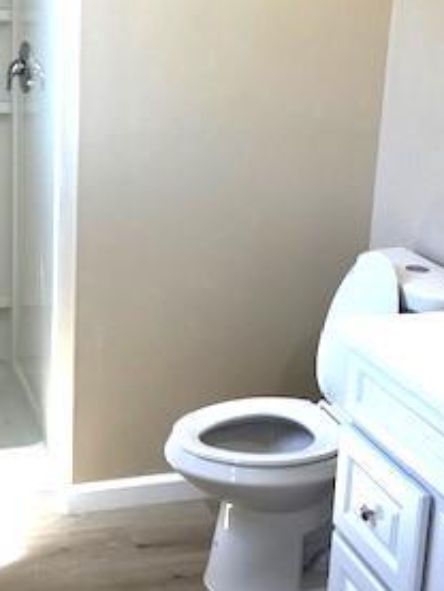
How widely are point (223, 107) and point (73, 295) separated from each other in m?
0.66

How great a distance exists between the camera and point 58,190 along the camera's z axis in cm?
287

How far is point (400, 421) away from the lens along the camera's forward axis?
2050 millimetres

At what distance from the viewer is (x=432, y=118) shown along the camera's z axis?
9.11ft

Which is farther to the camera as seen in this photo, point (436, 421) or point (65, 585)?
point (65, 585)

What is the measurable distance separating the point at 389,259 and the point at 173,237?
2.01 ft

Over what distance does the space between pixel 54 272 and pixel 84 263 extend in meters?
0.18

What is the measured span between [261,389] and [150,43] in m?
1.08

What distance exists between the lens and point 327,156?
3.01 metres

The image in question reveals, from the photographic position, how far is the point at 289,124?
116 inches

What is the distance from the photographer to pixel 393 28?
9.62 ft

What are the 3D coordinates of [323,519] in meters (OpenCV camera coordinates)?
(0.25, 0.57, 2.74)

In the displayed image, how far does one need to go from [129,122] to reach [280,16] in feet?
1.68

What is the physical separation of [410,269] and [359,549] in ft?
2.45

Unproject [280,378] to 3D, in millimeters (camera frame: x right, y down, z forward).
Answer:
(173, 245, 3177)

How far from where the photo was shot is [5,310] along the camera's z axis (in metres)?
3.91

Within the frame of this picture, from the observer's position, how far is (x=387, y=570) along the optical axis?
2114 mm

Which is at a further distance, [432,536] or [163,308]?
[163,308]

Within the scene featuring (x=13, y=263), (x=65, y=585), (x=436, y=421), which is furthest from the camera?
(x=13, y=263)

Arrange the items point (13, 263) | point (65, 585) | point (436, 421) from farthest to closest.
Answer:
point (13, 263) → point (65, 585) → point (436, 421)

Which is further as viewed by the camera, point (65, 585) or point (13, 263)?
point (13, 263)

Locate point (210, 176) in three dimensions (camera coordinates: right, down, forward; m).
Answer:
(-0.03, -0.33, 2.92)

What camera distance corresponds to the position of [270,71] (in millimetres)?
2881
